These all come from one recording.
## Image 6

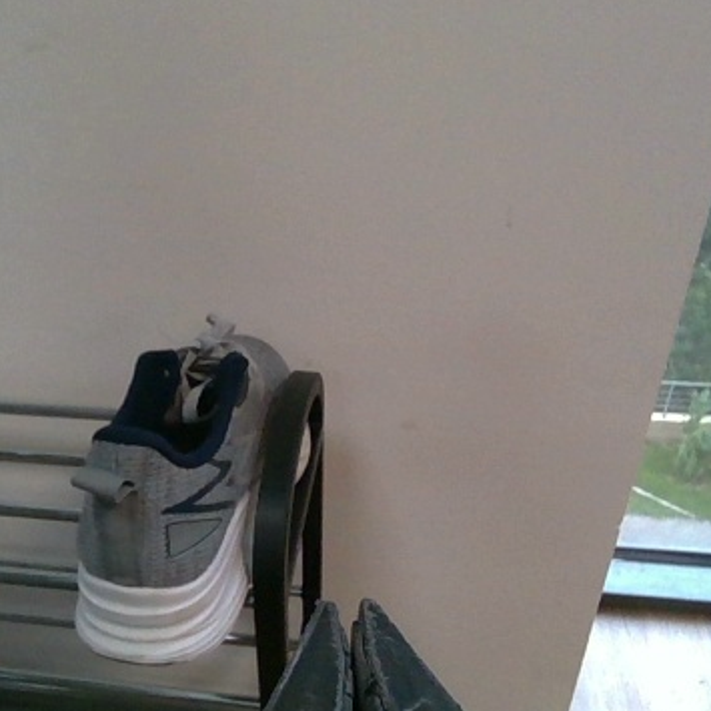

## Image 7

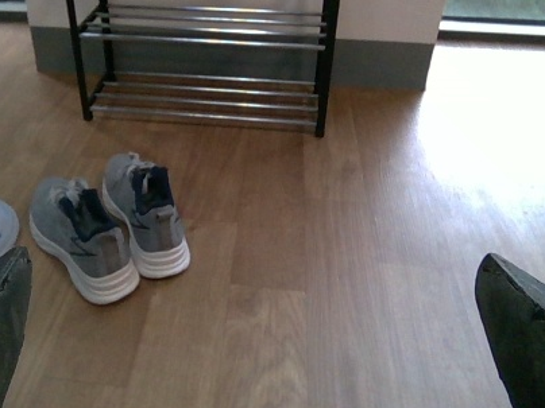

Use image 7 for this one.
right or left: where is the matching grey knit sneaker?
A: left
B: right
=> A: left
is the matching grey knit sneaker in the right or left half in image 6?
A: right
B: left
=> B: left
